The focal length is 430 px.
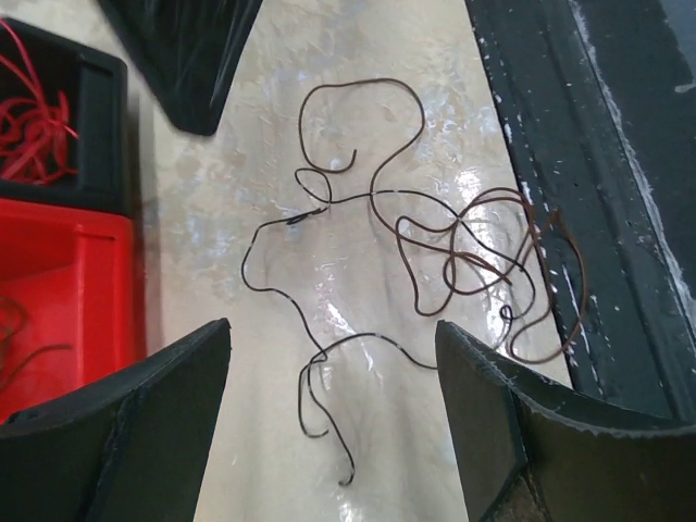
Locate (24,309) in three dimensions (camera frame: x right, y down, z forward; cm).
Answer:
(-22.1, 3.0, 28.0)

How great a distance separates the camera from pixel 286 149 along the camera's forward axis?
28.7 centimetres

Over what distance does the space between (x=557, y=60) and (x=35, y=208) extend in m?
0.321

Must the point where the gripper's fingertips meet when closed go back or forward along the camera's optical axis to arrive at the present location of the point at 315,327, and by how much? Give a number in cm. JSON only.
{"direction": "forward", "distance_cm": 10.2}

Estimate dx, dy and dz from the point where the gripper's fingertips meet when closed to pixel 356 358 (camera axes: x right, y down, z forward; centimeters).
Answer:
(0.9, 2.9, 9.3)

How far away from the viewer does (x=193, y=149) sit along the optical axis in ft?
0.982

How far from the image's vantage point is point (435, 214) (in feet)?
0.846

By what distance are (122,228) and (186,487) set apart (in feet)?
0.627

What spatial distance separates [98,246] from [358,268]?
0.497 ft

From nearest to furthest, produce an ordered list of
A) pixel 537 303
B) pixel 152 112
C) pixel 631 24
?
pixel 537 303 < pixel 631 24 < pixel 152 112

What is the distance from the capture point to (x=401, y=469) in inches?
8.73

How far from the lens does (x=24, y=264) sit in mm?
277

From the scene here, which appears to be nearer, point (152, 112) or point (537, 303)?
point (537, 303)

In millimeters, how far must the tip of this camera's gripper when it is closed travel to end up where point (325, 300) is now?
106

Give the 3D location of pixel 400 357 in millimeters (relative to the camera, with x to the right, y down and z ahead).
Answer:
(26, 52, 238)

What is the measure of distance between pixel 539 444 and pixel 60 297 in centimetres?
30.9

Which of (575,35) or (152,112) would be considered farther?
(152,112)

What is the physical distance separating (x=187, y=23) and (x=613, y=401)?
0.798 ft

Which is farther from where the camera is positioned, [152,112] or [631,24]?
[152,112]

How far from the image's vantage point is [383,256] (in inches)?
10.07

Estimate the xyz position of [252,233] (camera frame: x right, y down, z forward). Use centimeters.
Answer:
(-6.6, -2.0, 27.4)

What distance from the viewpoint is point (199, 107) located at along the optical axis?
125 millimetres

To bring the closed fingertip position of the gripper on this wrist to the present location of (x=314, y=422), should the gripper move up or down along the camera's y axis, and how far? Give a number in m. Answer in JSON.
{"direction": "down", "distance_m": 0.063}

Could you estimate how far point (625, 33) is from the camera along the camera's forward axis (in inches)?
10.36

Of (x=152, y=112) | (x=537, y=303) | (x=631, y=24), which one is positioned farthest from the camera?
(x=152, y=112)

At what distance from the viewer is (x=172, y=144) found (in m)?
0.303
